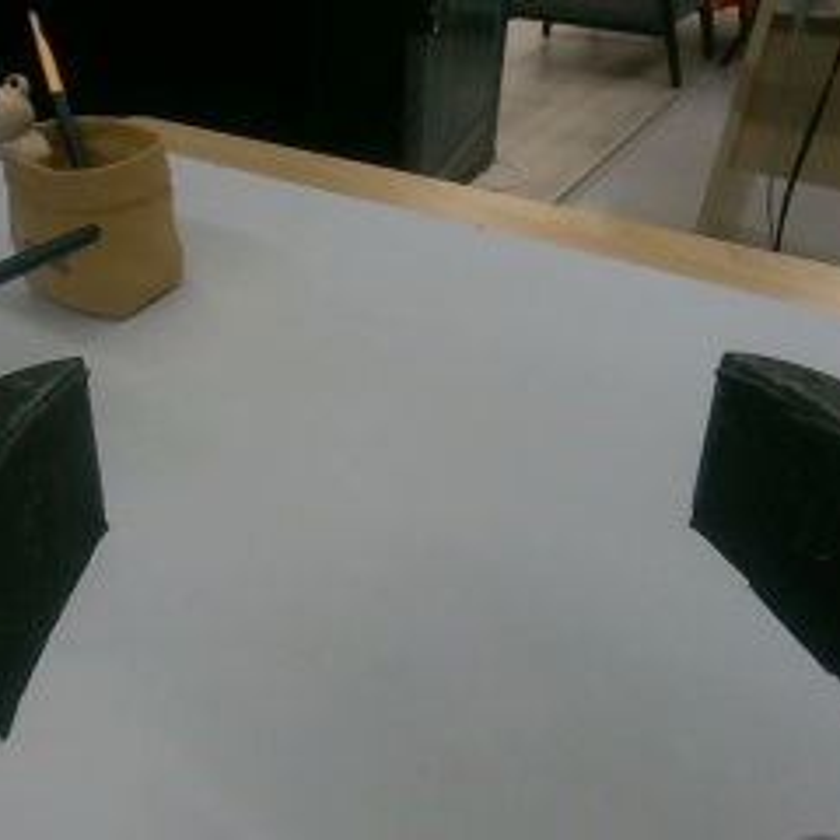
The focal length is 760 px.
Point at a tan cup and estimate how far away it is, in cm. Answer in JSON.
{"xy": [113, 194], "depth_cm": 34.0}
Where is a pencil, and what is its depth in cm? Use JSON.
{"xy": [71, 138], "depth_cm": 37.2}
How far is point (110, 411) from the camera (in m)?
0.32
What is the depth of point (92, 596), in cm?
24.5
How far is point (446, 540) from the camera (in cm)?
26.1
